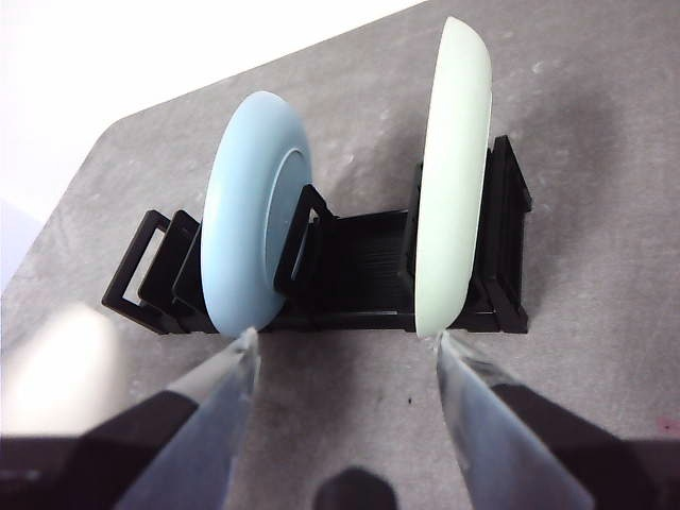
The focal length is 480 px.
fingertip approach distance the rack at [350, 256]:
31.1 centimeters.
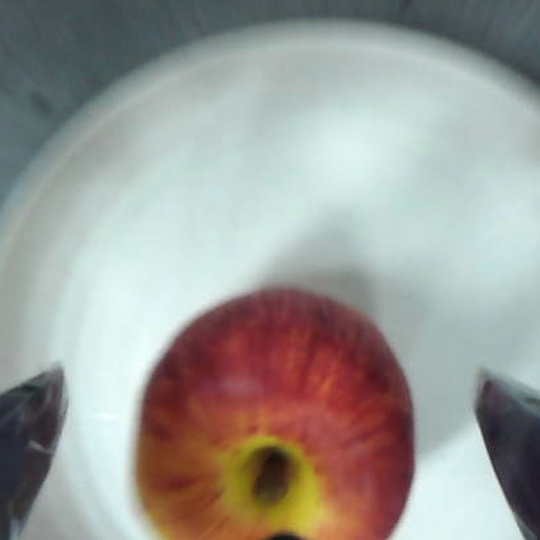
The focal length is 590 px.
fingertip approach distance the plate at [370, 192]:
5.6 centimeters.
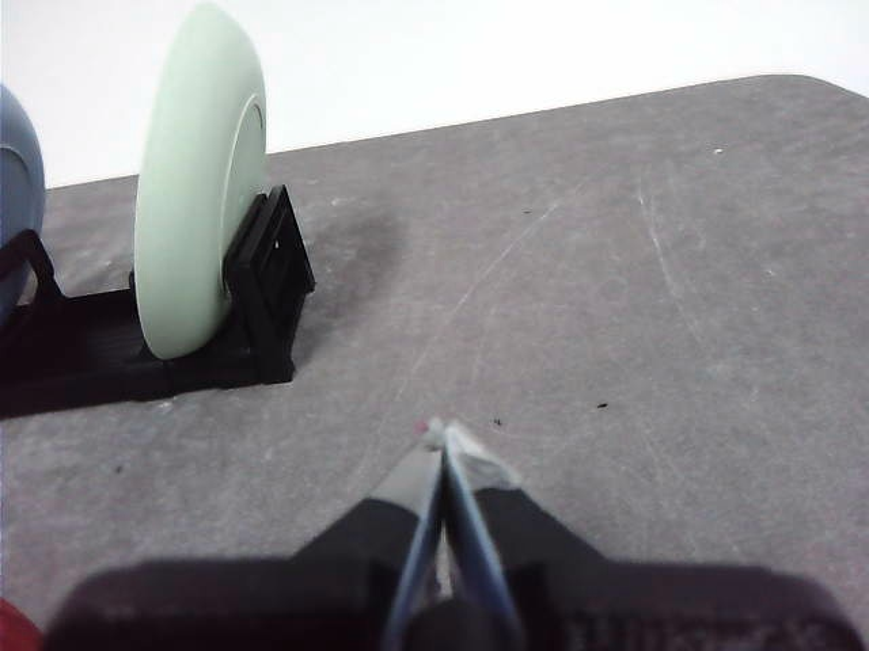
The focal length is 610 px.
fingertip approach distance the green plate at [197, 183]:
17.3 centimeters.
